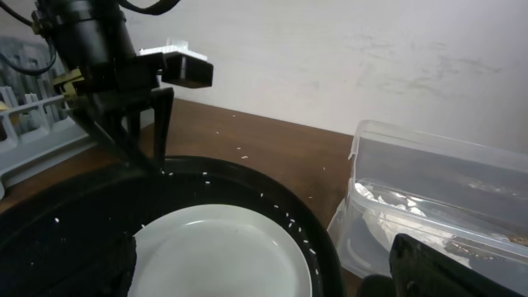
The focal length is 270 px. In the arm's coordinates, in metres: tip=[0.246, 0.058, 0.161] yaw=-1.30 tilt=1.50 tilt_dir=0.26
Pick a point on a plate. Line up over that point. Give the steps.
Plate: pixel (217, 252)
Spot straight below the gripper: below the image
Error right in the image ≈ -0.032 m
Error up in the image ≈ 0.131 m
Image right, in the arm's axes = (cos(yaw), sin(yaw)) = (cos(-1.30), sin(-1.30)) = (0.267, -0.964)
Image up, in the arm's axes = (-sin(yaw), cos(yaw)) = (0.964, 0.267)
Move = error right × image right + error up × image up = -0.032 × (0.267, -0.964) + 0.131 × (0.964, 0.267) = (0.118, 0.066) m
New position = tip + move = (0.246, 0.058) + (0.118, 0.066) = (0.364, 0.124) m
Length of the move = √(0.118² + 0.066²) = 0.135 m
Lined up already (within 0.02 m)? 0.135 ≥ 0.02, so no
